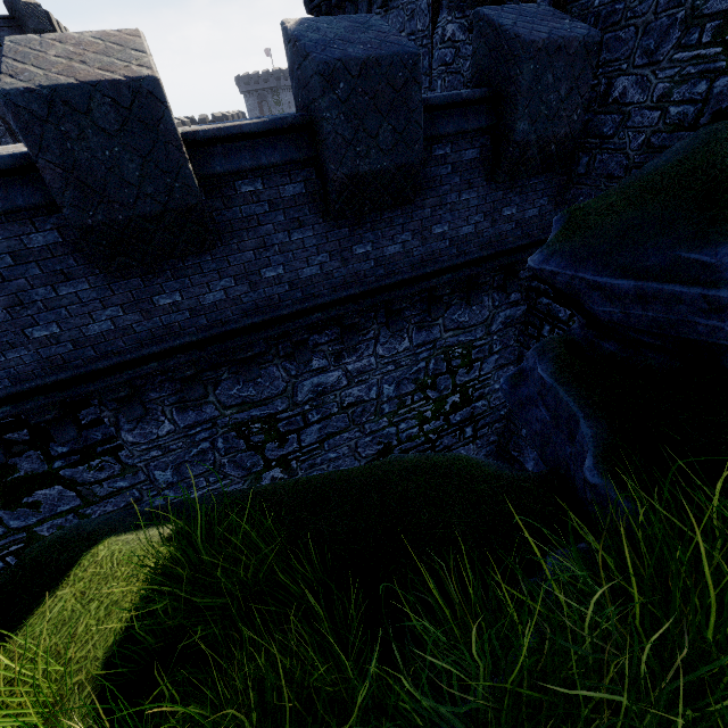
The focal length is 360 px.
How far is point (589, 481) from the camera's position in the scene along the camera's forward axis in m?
2.68

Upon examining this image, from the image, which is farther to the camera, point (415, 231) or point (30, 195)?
point (415, 231)

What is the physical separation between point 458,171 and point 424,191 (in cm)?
68

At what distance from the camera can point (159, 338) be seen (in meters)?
5.35

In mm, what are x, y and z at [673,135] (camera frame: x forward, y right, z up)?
(5316, 4527, 3331)

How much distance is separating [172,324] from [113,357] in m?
0.92

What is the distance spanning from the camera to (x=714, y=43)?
15.2 ft

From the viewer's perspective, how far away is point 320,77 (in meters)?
4.13

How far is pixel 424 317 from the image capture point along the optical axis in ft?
26.0

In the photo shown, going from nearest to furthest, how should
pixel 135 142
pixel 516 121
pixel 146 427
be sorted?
1. pixel 135 142
2. pixel 516 121
3. pixel 146 427

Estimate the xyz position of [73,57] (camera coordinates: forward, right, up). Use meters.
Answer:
(3.65, -2.91, 3.07)

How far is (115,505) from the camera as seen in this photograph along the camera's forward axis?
7.10 m

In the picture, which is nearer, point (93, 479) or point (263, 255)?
point (263, 255)

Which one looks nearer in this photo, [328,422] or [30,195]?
[30,195]

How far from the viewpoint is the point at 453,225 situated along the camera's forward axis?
6.43 meters

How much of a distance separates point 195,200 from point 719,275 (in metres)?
5.02

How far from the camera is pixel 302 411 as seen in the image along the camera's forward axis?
782 cm

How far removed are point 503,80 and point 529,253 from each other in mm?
3244

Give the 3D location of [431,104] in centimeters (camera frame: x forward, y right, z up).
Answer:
(526, 98, 375)

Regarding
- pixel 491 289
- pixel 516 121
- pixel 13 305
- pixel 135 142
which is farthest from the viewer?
pixel 491 289

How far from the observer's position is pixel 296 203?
204 inches

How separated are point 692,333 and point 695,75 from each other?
14.8 ft

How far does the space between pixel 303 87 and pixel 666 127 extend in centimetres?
528
